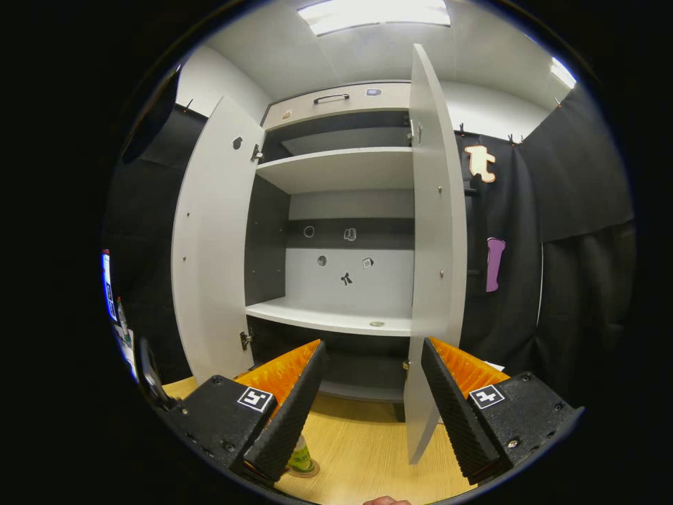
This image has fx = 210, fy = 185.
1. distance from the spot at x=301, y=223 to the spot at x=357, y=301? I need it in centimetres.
42.0 centimetres
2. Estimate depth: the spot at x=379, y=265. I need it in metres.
0.751 metres
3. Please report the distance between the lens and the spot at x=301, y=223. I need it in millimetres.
864 millimetres
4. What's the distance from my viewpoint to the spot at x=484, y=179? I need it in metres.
0.756 metres
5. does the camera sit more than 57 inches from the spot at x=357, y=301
No
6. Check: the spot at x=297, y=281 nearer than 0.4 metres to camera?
No
